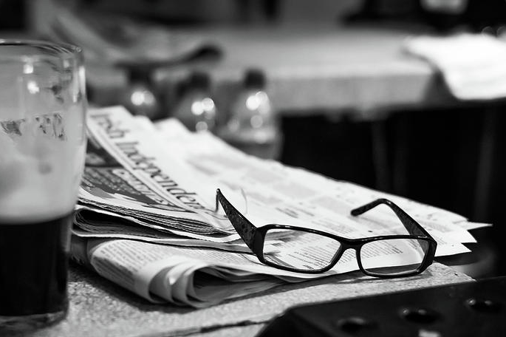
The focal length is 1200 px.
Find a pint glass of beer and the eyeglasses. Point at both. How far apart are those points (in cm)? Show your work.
Pint glass of beer: pixel (15, 175), depth ≈ 67.7 cm
Eyeglasses: pixel (333, 245), depth ≈ 82.9 cm
Gap in the image plane ≈ 20.5 cm
Depth gap = 82.9 − 67.7 = 15.2 cm
Total distance = √(gap in the image plane² + depth gap²) = √(20.5² + 15.2²) = 25.5 cm
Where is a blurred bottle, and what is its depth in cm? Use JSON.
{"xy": [253, 120], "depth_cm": 161.5}
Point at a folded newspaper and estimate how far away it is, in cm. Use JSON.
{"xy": [185, 219], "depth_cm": 82.4}
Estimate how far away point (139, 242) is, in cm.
78.5
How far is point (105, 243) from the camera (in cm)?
77.9
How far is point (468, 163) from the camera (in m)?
2.06
